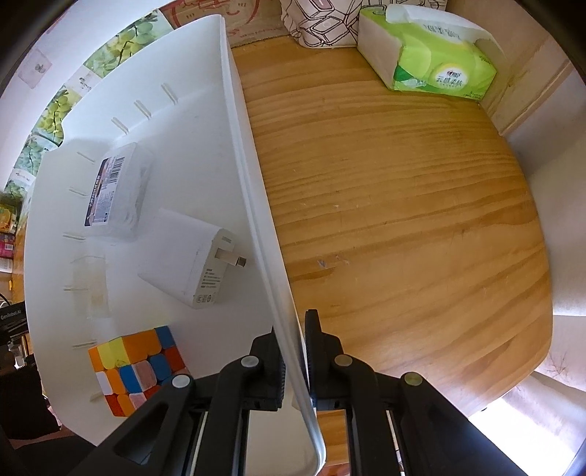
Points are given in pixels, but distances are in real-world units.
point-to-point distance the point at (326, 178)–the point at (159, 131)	187 mm
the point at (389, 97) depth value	183 mm
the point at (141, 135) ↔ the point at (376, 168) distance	255 mm
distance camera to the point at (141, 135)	185 mm
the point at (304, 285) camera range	170 mm
